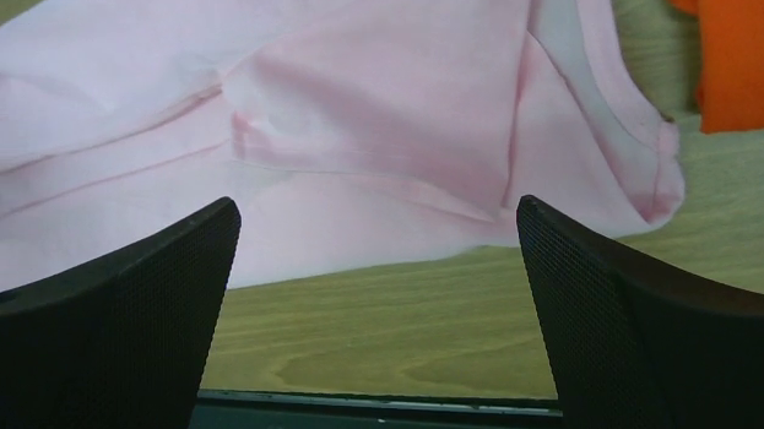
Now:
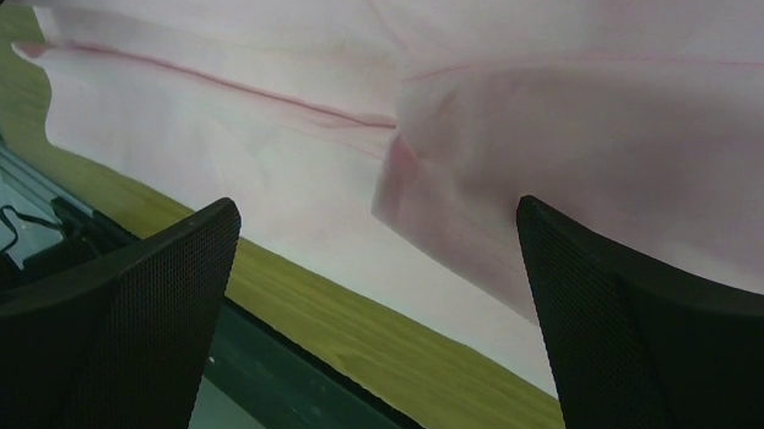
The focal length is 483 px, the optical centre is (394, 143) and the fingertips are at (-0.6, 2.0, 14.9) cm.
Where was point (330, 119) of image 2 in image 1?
[210, 154]
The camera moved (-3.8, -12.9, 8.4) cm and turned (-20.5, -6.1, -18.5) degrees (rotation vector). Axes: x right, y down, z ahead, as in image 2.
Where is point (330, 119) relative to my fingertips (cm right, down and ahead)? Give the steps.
In image 1: (210, 154)
Lens distortion: small
With the camera's turn undone = (210, 154) rotated by (20.5, 6.1, 18.5) degrees = (289, -75)
Shift in y = -75 - 119 = -194 px
Pixels from centre = -75 - 143 = -218 px
Depth = (focal length * move down - pixels from centre * move ahead) / shift = (483 * (-12.9) - (-218) * 8.4) / (-194) = (-6230.7 - (-1831.2)) / (-194) = -4399.5 / (-194) = 22.7 cm
Right of the camera = (x - centre x) * depth / focal length = (330 - 394) * 22.7 / 483 = -3.0 cm
Down from the camera = (y - centre y) * depth / focal length = (119 - 143) * 22.7 / 483 = -1.1 cm
Offset = (right, down, depth) - fingertips = (-3.0, -1.1, 22.7) - (-0.6, 2.0, 14.9) = (-2.4, -3.1, 7.8) cm
Between the fingers? no
